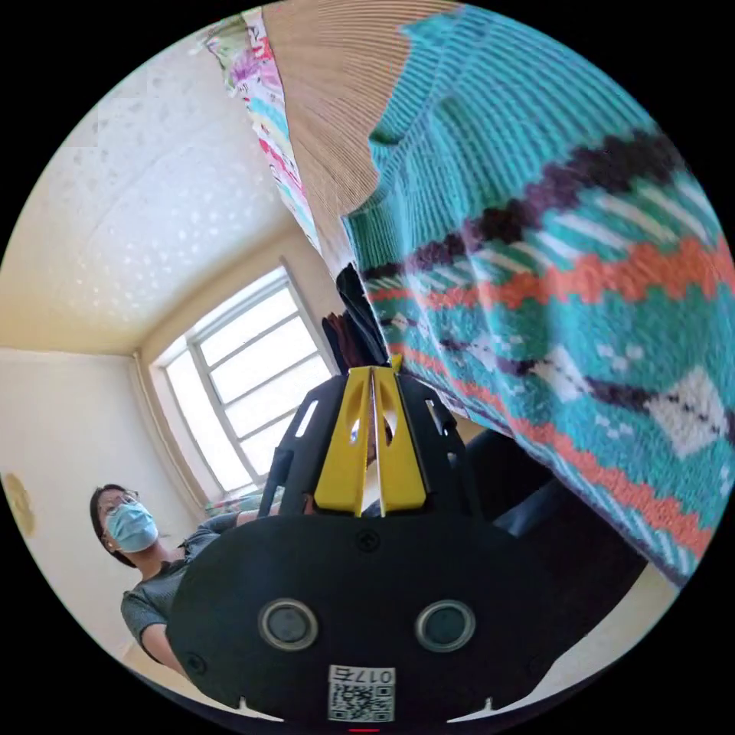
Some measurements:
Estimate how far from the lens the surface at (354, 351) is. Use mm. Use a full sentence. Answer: In this image, the depth of the surface at (354, 351) is roughly 935 mm.
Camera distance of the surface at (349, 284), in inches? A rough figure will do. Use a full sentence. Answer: Looking through the camera, the surface at (349, 284) is about 25 in away.
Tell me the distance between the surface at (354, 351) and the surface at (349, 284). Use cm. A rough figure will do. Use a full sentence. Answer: The vector from the surface at (354, 351) to the surface at (349, 284) has a length of 35 cm.
